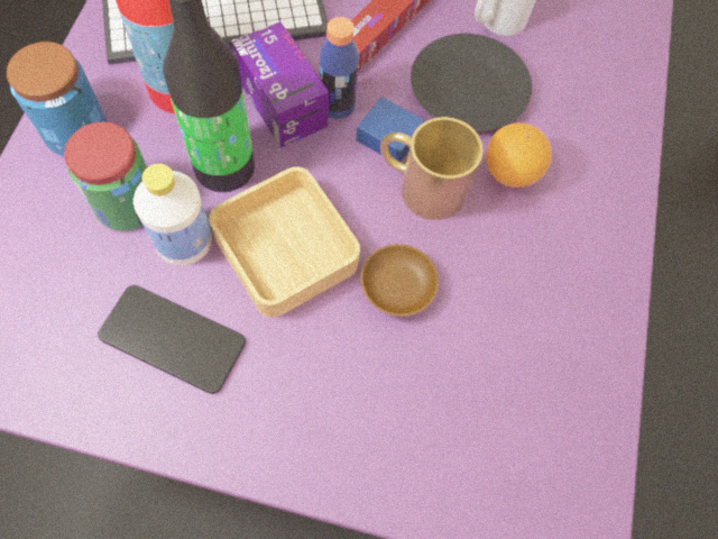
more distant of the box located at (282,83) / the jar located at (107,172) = box
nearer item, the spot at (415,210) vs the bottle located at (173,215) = bottle located at (173,215)
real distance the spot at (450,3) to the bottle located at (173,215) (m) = 0.538
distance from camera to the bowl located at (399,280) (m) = 0.790
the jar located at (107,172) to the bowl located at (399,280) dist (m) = 0.343
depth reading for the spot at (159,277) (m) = 0.778
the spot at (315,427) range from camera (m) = 0.719
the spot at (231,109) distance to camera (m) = 0.699
